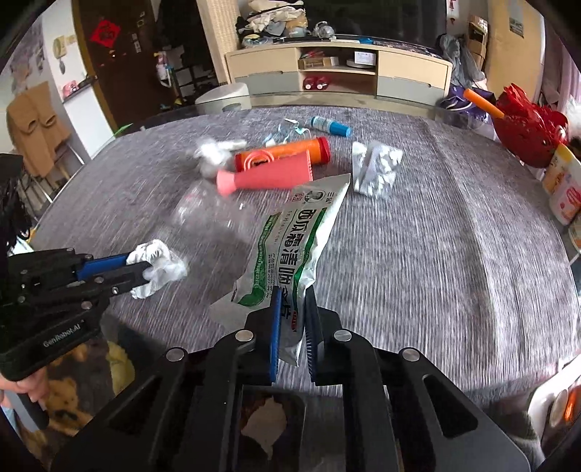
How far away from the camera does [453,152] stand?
240 mm

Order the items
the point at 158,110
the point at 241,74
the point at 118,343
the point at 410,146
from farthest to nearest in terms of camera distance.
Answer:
the point at 158,110
the point at 241,74
the point at 410,146
the point at 118,343

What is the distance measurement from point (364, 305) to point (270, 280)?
0.064 metres

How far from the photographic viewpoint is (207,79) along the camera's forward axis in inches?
61.41

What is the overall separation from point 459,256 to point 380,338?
10.1 cm

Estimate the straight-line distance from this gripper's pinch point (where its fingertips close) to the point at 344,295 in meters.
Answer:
0.039

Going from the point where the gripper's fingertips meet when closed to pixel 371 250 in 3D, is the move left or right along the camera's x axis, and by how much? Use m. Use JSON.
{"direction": "right", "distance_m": 0.062}

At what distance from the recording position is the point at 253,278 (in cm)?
14.7

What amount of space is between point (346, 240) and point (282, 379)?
111 millimetres

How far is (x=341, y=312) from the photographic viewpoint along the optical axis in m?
0.138

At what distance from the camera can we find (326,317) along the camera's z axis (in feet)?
0.299

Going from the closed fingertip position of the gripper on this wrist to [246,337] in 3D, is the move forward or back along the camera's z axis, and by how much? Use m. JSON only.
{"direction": "back", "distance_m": 0.053}

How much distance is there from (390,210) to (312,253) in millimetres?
107

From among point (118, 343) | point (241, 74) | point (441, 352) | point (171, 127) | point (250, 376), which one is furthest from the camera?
point (241, 74)

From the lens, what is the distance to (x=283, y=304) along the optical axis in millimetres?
119

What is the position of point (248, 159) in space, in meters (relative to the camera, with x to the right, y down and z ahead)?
(-0.041, -0.078, 0.209)

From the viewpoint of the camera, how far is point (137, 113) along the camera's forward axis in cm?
162.9

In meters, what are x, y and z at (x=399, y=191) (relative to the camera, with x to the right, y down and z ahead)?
(0.109, -0.047, 0.199)

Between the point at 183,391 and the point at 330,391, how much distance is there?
0.089 metres

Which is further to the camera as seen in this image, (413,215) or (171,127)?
(171,127)

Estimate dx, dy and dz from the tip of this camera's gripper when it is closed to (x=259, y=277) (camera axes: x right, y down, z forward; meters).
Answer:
(-0.021, -0.012, 0.013)

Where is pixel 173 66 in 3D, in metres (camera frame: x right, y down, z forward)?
(-1.113, -1.650, 1.435)

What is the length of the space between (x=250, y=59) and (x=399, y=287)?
1618 mm

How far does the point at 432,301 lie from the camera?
131 millimetres

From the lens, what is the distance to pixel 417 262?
5.98 inches

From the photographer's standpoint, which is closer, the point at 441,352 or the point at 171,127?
the point at 441,352

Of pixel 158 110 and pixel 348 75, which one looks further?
pixel 158 110
